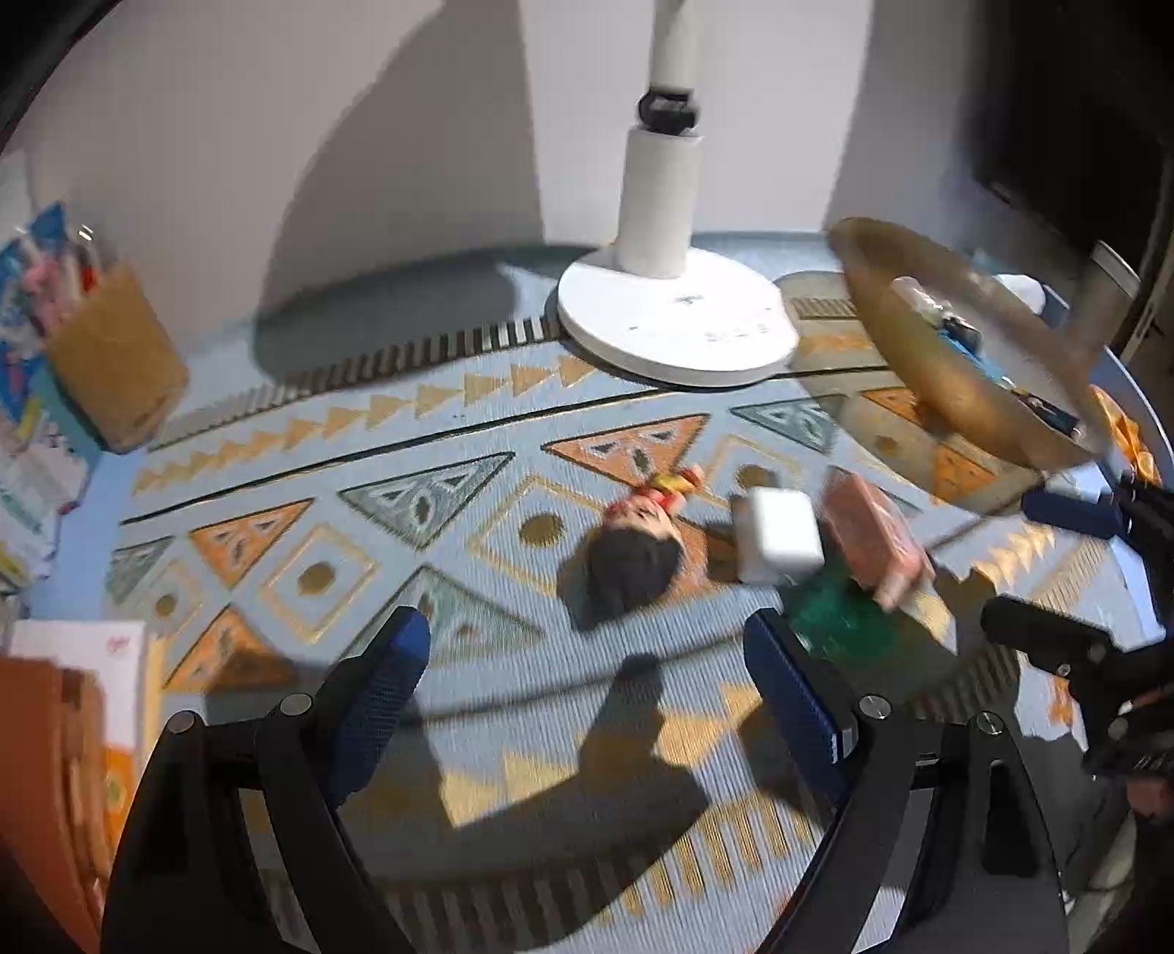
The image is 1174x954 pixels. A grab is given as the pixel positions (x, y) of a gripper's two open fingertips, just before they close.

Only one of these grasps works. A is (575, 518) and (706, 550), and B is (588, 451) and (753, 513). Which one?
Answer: A

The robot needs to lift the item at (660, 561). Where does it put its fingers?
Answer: [[575, 525], [704, 561]]

